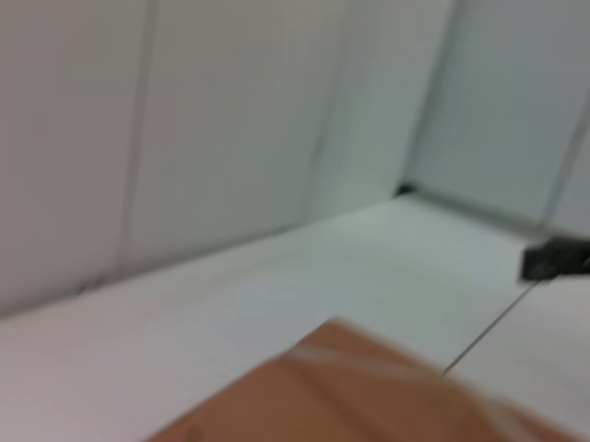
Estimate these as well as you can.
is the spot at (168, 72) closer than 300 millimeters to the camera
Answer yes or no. No
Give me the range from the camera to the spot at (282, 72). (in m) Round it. 0.85
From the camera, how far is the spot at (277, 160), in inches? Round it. 36
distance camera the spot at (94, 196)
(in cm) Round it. 68
